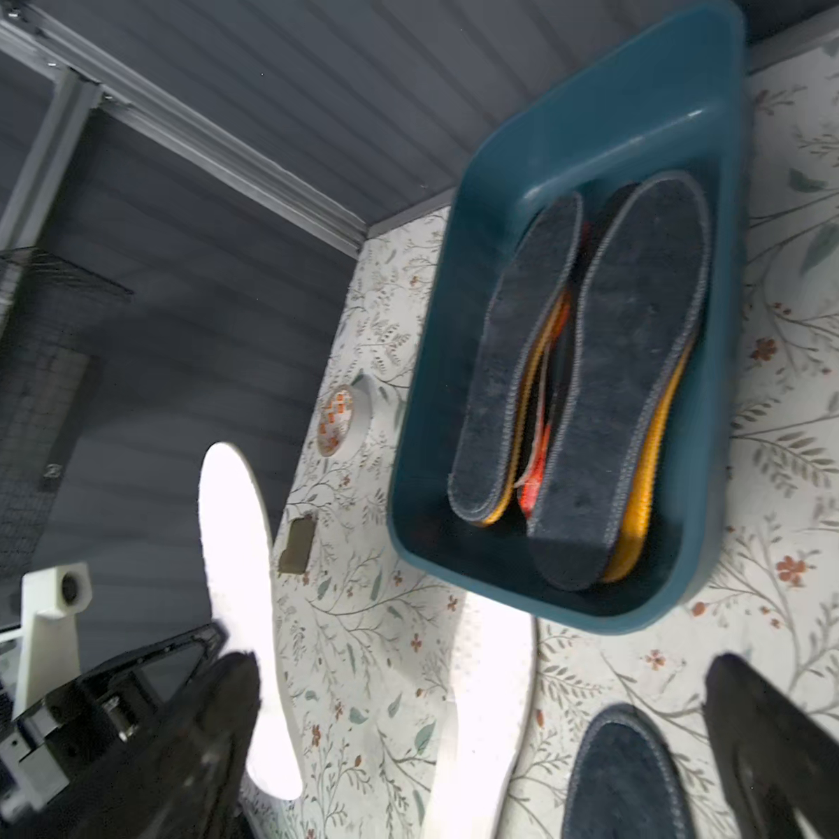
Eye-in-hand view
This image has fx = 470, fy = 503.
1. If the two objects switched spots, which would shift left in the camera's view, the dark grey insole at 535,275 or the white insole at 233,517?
the dark grey insole
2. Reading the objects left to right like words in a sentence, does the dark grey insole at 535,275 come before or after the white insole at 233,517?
after
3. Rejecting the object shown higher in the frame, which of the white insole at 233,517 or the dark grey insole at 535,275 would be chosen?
the white insole
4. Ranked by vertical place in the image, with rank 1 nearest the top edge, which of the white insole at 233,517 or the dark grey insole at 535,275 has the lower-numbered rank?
the dark grey insole
